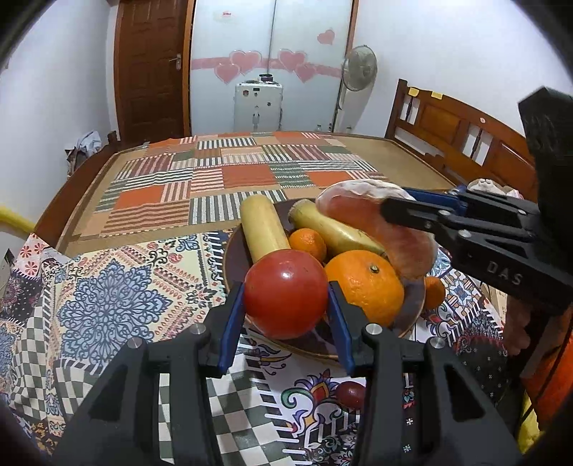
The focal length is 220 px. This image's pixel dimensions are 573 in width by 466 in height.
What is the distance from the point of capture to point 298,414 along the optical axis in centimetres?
11.2

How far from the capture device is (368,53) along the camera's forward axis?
1.24 meters

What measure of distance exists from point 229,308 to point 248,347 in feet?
0.27

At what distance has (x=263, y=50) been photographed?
144.0cm

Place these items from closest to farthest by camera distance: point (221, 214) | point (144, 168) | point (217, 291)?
point (217, 291)
point (221, 214)
point (144, 168)

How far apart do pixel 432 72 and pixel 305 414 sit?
5.714 feet

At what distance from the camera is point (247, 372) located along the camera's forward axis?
0.14 metres

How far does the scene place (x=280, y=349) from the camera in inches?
6.03

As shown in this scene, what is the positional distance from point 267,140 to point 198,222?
702 millimetres

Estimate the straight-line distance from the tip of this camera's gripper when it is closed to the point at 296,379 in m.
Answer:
0.07

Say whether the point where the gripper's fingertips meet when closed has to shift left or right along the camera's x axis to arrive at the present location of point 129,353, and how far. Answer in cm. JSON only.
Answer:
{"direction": "left", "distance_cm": 5.6}

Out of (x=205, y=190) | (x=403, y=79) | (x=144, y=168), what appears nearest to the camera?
(x=205, y=190)

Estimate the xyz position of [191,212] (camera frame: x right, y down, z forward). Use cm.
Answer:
(-26.5, -5.2, 56.8)

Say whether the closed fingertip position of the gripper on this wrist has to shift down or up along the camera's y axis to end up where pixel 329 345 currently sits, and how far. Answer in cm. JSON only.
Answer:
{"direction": "down", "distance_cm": 4.6}

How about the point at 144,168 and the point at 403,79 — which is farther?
the point at 403,79

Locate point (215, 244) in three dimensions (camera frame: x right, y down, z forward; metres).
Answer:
(-0.080, 0.015, 0.237)

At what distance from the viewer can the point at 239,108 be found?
57.53 inches

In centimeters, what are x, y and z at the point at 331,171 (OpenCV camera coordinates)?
(17.8, -23.6, 84.8)

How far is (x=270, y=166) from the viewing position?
0.82m

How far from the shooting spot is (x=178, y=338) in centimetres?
6.9

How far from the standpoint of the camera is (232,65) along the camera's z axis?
4.793ft

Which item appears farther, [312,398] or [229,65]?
[229,65]

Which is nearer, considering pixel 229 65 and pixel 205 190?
pixel 205 190

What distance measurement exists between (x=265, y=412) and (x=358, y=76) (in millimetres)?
1909

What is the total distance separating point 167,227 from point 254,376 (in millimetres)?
486

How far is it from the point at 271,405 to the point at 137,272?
18.3cm

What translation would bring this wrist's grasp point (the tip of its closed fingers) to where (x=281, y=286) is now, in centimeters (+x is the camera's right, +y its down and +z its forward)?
(-0.2, -0.9, -3.0)
